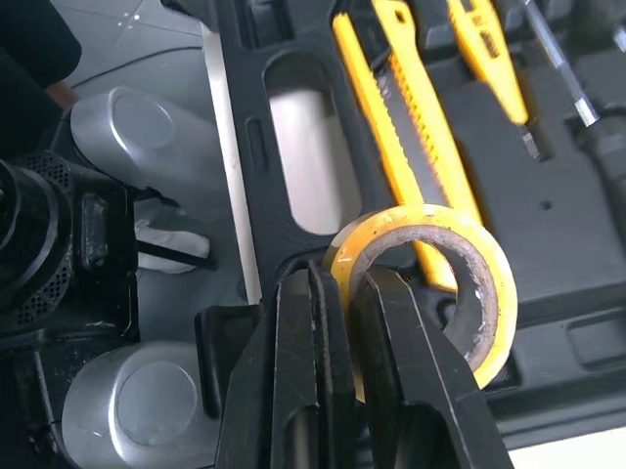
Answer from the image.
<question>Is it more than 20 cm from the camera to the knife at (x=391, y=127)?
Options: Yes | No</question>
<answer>No</answer>
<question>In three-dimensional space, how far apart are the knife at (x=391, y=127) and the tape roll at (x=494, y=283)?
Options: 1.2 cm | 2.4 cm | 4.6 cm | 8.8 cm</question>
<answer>8.8 cm</answer>
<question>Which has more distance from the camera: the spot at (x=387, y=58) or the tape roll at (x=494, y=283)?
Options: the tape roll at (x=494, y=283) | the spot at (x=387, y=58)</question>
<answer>the spot at (x=387, y=58)</answer>
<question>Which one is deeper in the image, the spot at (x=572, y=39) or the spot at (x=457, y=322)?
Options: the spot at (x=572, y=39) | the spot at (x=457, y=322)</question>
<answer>the spot at (x=572, y=39)</answer>
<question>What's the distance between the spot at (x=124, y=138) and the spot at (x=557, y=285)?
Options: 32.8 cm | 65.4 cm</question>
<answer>32.8 cm</answer>
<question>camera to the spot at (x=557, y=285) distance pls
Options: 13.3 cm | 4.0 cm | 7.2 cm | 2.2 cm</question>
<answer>13.3 cm</answer>
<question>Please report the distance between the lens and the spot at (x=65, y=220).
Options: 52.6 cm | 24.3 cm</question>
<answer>24.3 cm</answer>
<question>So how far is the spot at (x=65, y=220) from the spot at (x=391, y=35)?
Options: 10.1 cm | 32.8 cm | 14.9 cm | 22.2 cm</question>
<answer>22.2 cm</answer>
